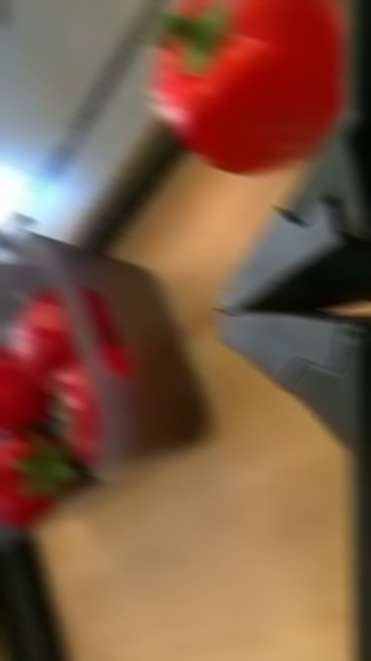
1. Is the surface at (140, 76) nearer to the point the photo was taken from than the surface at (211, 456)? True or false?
False
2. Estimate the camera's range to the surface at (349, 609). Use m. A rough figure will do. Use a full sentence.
From the viewpoint of this photo, the surface at (349, 609) is 0.23 m away.
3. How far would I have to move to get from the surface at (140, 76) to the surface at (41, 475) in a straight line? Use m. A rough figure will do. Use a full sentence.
The surface at (140, 76) and the surface at (41, 475) are 1.64 m apart.
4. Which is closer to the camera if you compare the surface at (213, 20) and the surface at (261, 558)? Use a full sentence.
Between the surface at (261, 558) and the surface at (213, 20), the nearer to the camera turns out to be the surface at (213, 20).
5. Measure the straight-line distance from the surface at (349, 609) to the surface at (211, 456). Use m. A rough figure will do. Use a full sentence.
The real-world distance between the surface at (349, 609) and the surface at (211, 456) is approximately 0.10 m.
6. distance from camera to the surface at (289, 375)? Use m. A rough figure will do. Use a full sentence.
From where the picture was taken, the surface at (289, 375) is about 0.07 m away.
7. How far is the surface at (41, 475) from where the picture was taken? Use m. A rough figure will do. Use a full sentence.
Looking through the camera, the surface at (41, 475) is about 0.33 m away.
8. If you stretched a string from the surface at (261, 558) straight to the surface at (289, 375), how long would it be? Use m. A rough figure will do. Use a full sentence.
A straight line from the surface at (261, 558) to the surface at (289, 375) would be 0.23 m long.
